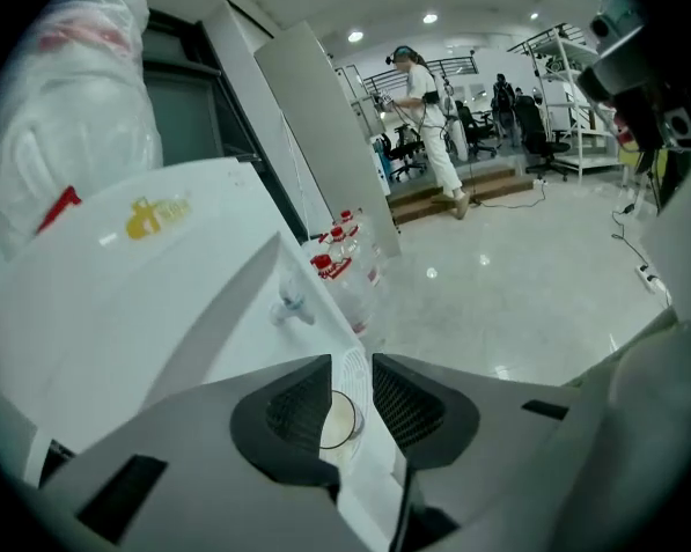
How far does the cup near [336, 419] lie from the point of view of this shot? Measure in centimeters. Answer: About 26.8 centimeters.
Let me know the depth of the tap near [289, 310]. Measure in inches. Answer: About 8.2 inches.
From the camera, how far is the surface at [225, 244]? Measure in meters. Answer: About 0.147 meters.
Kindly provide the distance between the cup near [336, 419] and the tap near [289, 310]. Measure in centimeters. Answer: About 23.2 centimeters.
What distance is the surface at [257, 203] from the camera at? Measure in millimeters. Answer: About 196 millimeters.
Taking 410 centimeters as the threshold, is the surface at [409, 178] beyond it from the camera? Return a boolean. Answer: False
